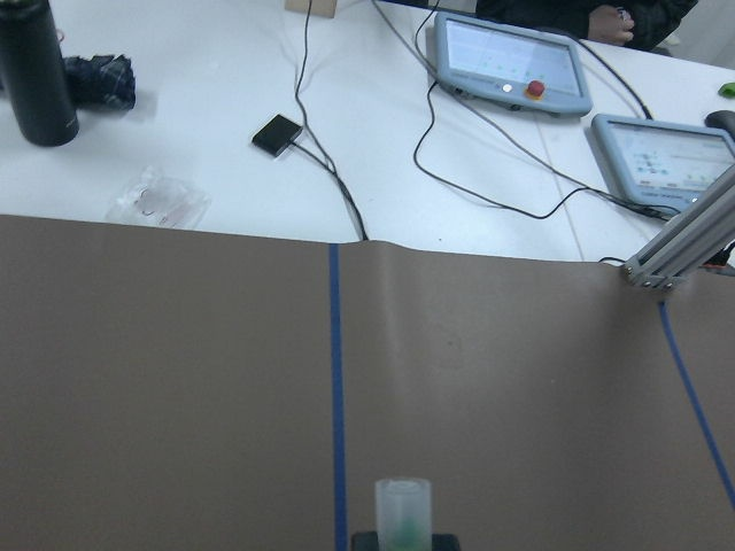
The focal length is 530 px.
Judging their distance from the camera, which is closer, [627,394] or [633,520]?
[633,520]

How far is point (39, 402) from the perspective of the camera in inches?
16.58

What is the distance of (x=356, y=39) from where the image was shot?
934 millimetres

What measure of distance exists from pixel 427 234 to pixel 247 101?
1.107 ft

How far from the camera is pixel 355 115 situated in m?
0.83

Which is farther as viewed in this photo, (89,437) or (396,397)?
(396,397)

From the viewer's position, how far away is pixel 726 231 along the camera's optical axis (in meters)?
0.58

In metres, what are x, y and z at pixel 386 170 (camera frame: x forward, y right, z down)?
(0.789, 0.028, -0.159)

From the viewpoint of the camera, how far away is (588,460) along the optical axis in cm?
50.1

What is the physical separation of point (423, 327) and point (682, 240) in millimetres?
315

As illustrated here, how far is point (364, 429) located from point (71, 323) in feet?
0.89

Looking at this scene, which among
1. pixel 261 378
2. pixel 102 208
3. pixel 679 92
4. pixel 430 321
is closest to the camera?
pixel 261 378

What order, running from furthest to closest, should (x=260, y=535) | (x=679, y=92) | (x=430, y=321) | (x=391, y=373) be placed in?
(x=679, y=92), (x=430, y=321), (x=391, y=373), (x=260, y=535)

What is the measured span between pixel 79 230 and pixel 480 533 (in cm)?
45.4

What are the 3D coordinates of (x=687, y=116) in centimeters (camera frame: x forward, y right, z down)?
(104.0, 62.6, -31.6)

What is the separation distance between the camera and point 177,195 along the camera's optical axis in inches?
26.75

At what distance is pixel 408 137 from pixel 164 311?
50.0cm

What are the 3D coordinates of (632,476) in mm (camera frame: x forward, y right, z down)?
(502, 250, 188)

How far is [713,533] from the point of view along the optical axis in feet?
1.61

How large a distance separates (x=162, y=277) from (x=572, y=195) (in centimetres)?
64.1

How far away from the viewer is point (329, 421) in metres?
0.47

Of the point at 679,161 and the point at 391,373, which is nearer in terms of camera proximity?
the point at 391,373

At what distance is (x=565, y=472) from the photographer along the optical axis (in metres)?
0.49
